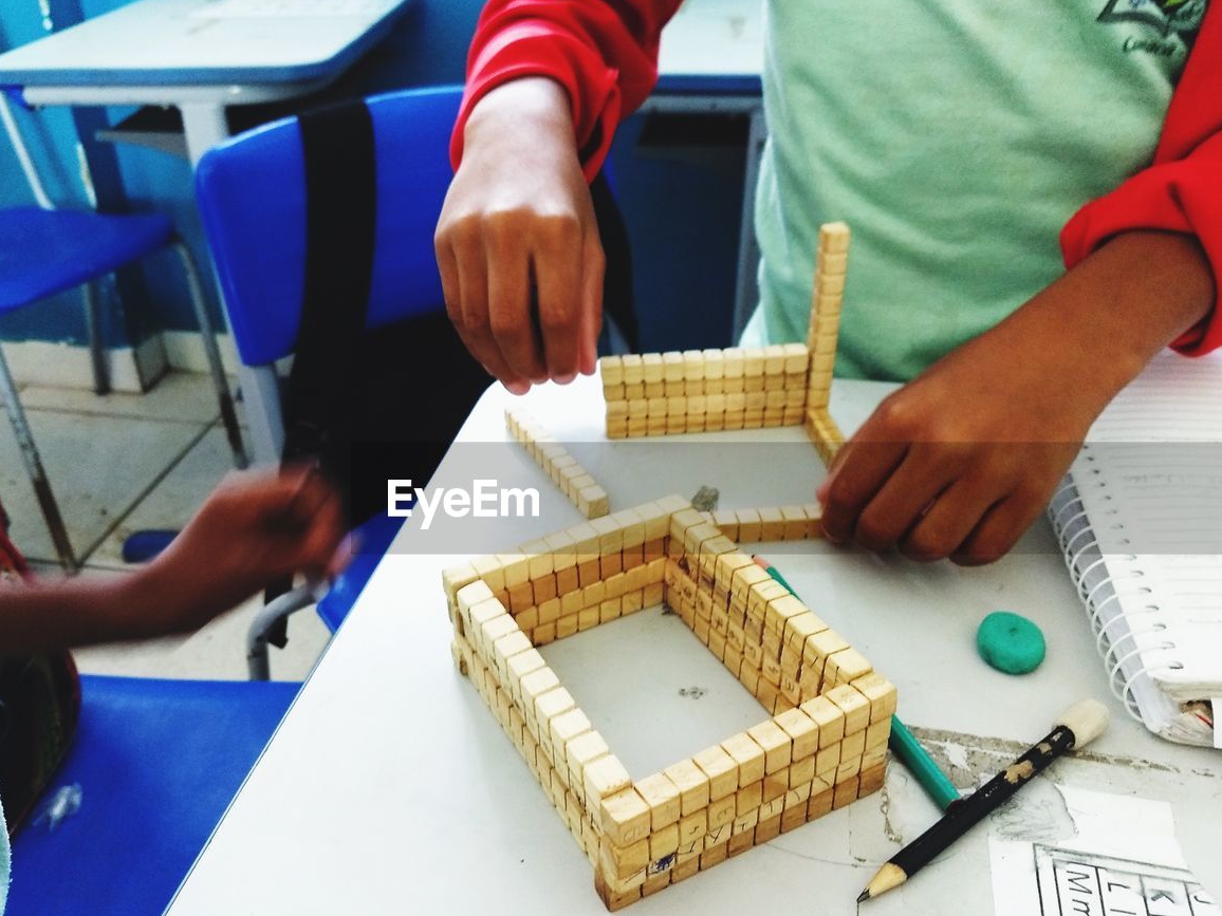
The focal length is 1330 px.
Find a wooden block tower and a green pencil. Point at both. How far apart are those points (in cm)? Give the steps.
Wooden block tower: at (738, 375), depth ≈ 64.0 cm
Green pencil: at (900, 739), depth ≈ 47.6 cm
Difference in the image plane ≈ 14.9 cm
Depth difference = 64.0 − 47.6 = 16.4 cm
Distance = √(difference in the image plane² + depth difference²) = √(14.9² + 16.4²) = 22.2 cm
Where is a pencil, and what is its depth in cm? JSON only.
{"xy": [989, 796], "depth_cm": 45.3}
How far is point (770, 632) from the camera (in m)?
0.477
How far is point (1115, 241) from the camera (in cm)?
54.6
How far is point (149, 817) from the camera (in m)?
0.628
